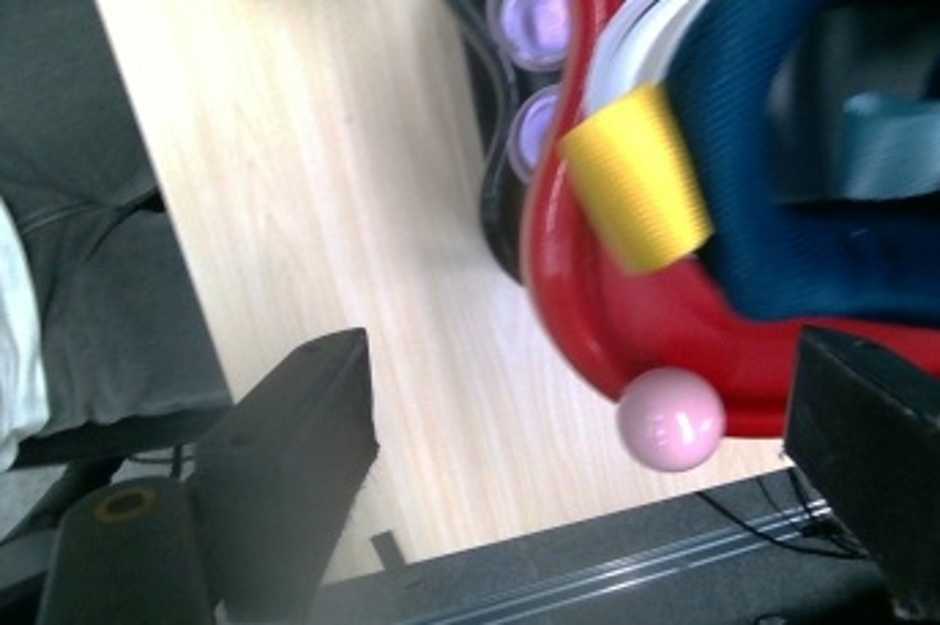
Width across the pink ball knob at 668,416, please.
Something like 3.0 centimeters.
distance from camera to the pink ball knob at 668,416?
16.7 centimeters from the camera.
